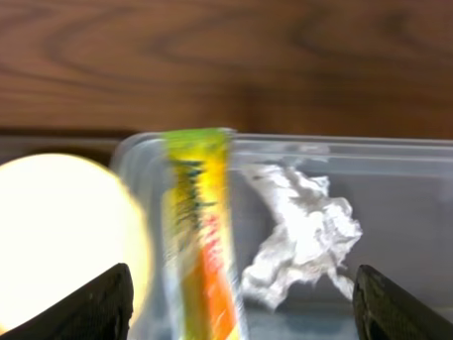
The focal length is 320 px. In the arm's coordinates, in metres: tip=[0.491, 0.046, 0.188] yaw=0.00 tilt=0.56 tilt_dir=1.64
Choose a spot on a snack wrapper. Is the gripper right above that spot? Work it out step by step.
Snack wrapper: at (203, 294)
Going straight down, the gripper lands at: (249, 244)
Error right in the picture ≈ -0.022 m
Error up in the picture ≈ -0.020 m
Picture right, in the arm's axes = (cos(yaw), sin(yaw)) = (cos(0.00), sin(0.00)) = (1.000, 0.000)
Picture up, in the arm's axes = (-sin(yaw), cos(yaw)) = (0.000, 1.000)
Move = error right × picture right + error up × picture up = -0.022 × (1.000, 0.000) + (-0.020) × (0.000, 1.000) = (-0.022, -0.020) m
Target = tip + move = (0.491, 0.046) + (-0.022, -0.020) = (0.469, 0.026) m
Length of the move = √((-0.022)² + (-0.020)²) = 0.030 m
Lined up (within 0.02 m)? 0.030 ≥ 0.02, so no
